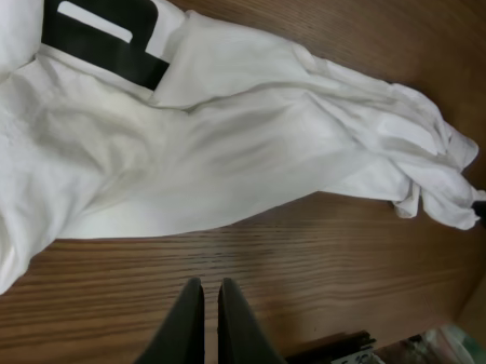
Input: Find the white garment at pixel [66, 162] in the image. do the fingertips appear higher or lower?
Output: In the image, the fingertips appear lower than the white garment at pixel [66, 162].
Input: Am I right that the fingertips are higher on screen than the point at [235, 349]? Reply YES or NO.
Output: YES.
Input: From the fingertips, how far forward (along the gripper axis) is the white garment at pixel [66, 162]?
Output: 0.100m in the pointing direction.
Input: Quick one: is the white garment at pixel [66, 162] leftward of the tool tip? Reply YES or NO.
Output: YES
